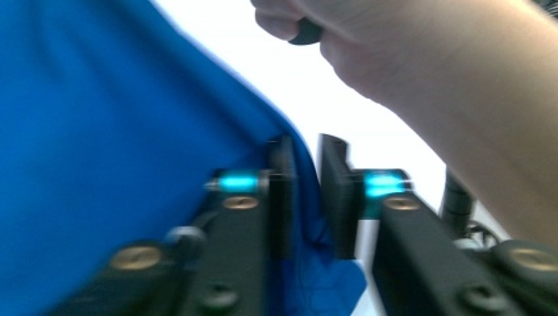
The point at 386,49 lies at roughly 11.0 centimetres from the camera.
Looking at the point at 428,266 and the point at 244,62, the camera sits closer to the point at 428,266.
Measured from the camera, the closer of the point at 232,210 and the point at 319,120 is the point at 232,210.
